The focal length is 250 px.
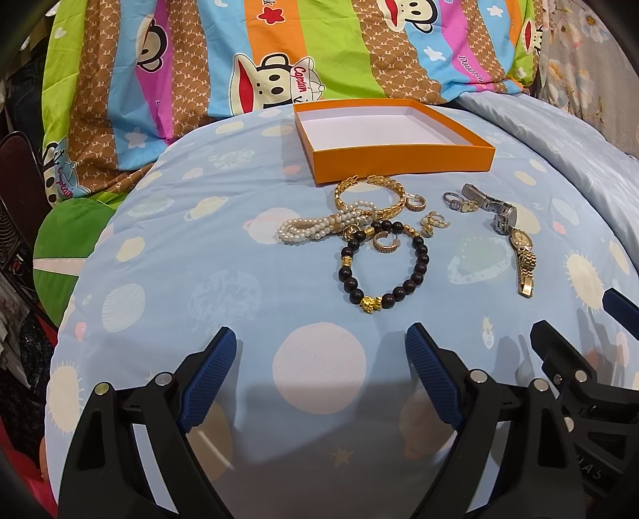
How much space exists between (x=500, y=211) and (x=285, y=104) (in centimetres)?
43.6

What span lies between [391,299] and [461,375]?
2.54 inches

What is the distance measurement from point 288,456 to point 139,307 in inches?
5.57

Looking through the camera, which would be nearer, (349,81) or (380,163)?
(380,163)

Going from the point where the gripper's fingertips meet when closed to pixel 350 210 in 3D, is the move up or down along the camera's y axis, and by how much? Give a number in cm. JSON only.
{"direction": "up", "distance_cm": 6.8}

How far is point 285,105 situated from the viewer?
0.425 metres

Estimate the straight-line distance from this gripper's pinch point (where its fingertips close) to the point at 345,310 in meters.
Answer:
0.016

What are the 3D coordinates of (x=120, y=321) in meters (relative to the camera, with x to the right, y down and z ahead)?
(-0.148, 0.046, 0.134)

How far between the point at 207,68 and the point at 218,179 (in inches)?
17.40

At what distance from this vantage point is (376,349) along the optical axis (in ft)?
0.385

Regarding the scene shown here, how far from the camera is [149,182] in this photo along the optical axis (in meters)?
0.268

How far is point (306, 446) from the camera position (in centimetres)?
8.8

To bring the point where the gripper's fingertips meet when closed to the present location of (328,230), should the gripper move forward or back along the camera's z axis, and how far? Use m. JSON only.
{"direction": "forward", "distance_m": 0.036}

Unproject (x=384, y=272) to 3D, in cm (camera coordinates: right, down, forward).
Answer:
(4.0, 0.8, 14.8)

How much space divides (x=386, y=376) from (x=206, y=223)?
180 millimetres

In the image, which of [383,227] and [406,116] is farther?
[406,116]

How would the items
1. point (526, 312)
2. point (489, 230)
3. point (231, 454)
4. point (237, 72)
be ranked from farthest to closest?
1. point (237, 72)
2. point (489, 230)
3. point (526, 312)
4. point (231, 454)

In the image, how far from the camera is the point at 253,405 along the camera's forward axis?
0.335ft

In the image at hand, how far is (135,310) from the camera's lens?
140 millimetres

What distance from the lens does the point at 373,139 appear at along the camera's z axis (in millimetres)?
277

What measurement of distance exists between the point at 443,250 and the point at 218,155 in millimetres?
287

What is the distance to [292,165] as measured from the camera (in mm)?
246

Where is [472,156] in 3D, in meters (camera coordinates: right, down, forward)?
(0.162, -0.109, 0.207)

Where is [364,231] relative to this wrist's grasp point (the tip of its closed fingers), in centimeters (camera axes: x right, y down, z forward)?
(3.0, -5.3, 3.1)

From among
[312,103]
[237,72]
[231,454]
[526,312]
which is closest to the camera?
[231,454]

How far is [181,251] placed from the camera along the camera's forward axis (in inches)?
6.91
